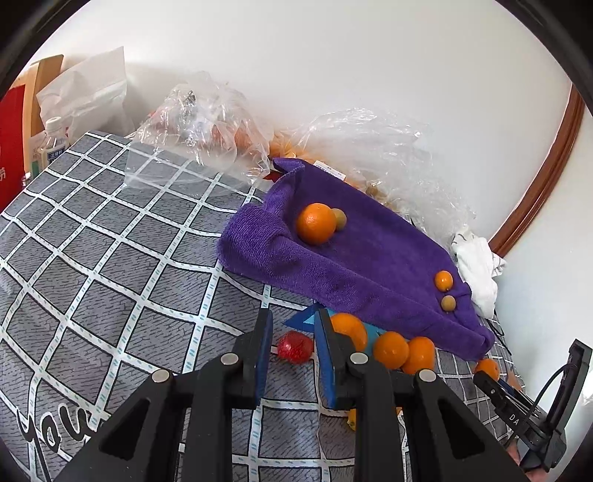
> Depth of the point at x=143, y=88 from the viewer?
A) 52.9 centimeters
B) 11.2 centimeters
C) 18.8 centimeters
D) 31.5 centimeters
D)
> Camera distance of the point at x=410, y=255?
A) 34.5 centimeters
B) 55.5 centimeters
A)
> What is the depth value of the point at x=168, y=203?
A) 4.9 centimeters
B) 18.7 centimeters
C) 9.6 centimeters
B)
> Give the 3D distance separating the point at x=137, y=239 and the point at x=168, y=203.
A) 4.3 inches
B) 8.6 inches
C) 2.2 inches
C)
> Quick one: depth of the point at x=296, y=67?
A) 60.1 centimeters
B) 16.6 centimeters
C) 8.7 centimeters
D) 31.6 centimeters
D)
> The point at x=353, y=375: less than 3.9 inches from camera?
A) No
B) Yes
B)
